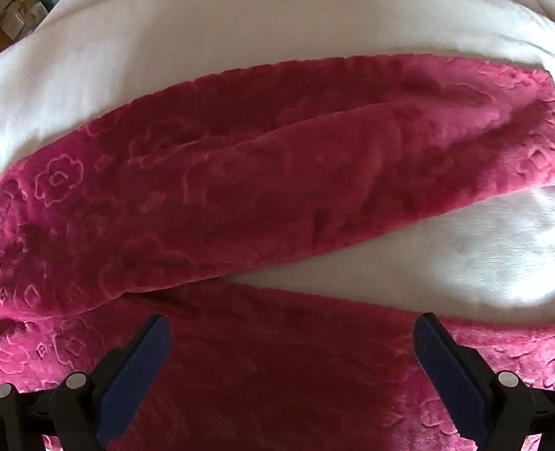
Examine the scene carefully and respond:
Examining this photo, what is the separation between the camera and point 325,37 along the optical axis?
0.290 meters

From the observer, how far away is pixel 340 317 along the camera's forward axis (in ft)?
0.819

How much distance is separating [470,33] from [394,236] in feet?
0.999

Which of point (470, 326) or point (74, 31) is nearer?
point (470, 326)

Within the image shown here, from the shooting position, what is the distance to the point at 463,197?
252 millimetres

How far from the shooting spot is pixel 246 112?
0.284 metres

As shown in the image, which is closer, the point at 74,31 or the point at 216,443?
the point at 216,443

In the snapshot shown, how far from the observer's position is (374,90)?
26.8 centimetres

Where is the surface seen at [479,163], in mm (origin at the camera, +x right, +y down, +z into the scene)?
(200, -64, 254)

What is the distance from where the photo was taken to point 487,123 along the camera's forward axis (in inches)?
10.26

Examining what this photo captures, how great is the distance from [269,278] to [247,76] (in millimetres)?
203

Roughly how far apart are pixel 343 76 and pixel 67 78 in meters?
0.367

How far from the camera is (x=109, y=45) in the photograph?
31.7 cm

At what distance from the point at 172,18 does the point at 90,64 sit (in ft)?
0.419

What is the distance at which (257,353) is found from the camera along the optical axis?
0.818 ft

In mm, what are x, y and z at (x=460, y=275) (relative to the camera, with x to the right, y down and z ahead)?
(166, 45, 242)

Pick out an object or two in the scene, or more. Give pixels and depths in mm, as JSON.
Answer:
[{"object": "white bed", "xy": [244, 9], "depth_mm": 305}]
